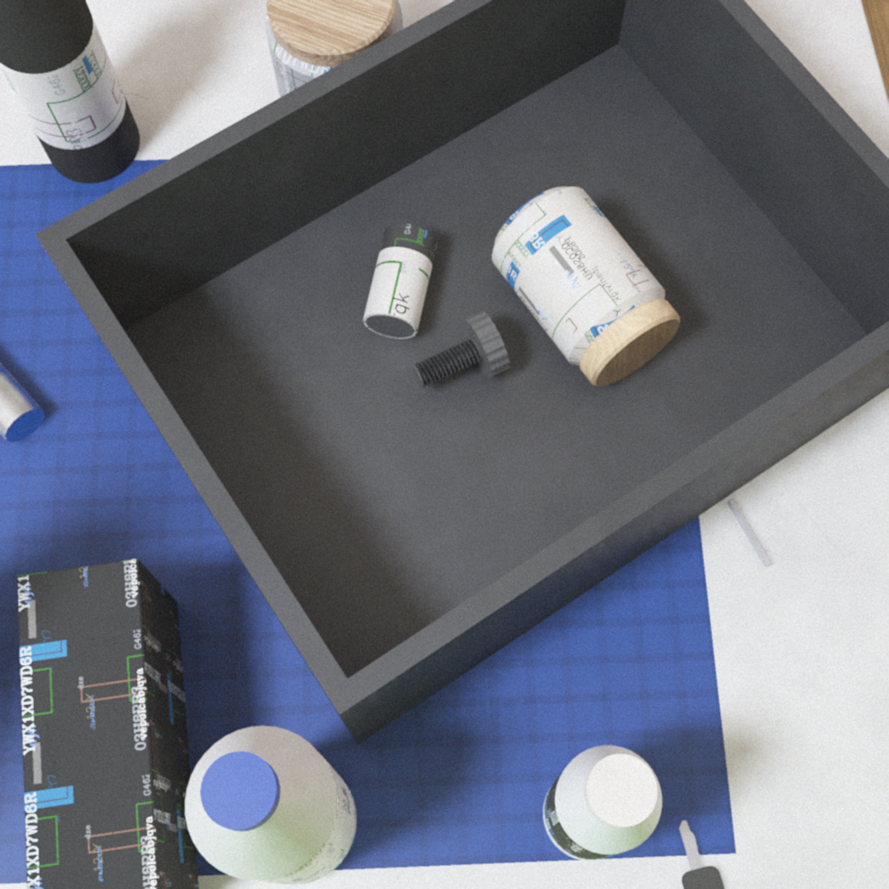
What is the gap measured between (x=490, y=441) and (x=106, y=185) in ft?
0.985

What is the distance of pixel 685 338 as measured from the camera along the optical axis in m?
0.779

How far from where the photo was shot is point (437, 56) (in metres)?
0.737

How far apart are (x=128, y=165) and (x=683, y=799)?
51.4 cm

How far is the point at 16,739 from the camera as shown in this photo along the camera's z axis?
0.704 m

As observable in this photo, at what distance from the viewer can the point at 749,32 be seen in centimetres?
71.4

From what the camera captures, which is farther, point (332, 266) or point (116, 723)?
point (332, 266)

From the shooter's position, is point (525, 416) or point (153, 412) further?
point (525, 416)

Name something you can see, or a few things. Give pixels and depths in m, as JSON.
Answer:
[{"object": "bottle", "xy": [603, 804], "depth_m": 0.545}, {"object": "jar", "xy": [584, 284], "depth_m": 0.718}]

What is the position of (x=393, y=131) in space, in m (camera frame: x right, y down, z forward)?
(-0.031, -0.189, 0.776)

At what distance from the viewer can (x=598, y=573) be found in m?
0.701

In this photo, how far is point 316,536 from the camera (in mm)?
739

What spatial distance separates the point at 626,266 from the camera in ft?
2.374

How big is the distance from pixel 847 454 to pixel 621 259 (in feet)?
0.588

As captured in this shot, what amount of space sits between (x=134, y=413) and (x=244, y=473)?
0.078 metres

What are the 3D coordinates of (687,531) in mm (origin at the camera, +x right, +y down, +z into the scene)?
(140, 50, 741)

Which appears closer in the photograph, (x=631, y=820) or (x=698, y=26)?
(x=631, y=820)

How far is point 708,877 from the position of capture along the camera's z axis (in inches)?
26.53
